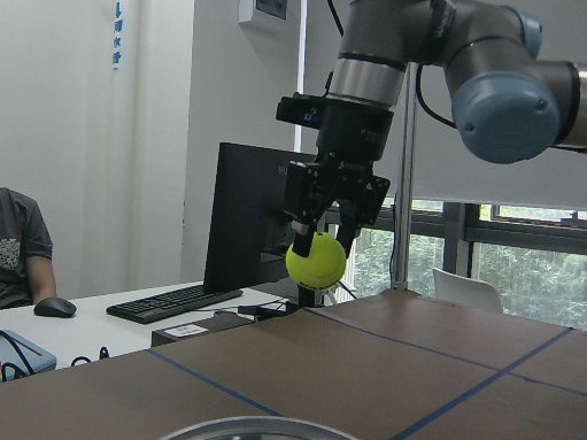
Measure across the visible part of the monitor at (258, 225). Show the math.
Real size ≈ 31.4 cm
Edges: (251, 286), (267, 149)
Size in the image = sqrt((267 - 251)^2 + (286 - 149)^2) = 138 px
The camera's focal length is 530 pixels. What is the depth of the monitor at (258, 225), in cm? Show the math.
Depth = focal length * real size / size in the image = 530 * 31.4 / 138 = 120.6 cm
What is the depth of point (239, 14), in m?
2.687
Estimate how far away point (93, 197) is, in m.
2.846
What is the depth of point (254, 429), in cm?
59.5
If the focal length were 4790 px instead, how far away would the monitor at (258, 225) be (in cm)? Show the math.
Depth = focal length * real size / size in the image = 4790 * 31.4 / 138 = 1089.9 cm
